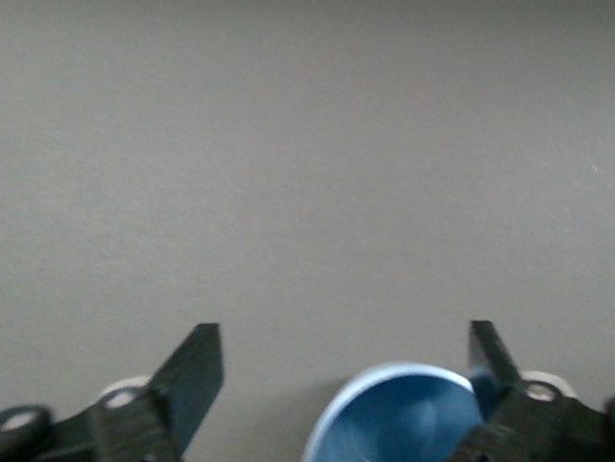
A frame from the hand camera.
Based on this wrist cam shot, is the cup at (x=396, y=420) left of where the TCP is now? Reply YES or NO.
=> NO
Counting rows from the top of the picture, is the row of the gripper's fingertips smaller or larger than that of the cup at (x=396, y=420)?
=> smaller
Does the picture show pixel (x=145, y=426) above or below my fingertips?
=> below
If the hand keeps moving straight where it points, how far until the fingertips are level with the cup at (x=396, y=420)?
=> 8.3 centimeters
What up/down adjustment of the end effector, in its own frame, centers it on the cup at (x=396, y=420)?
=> 7.8 centimeters down
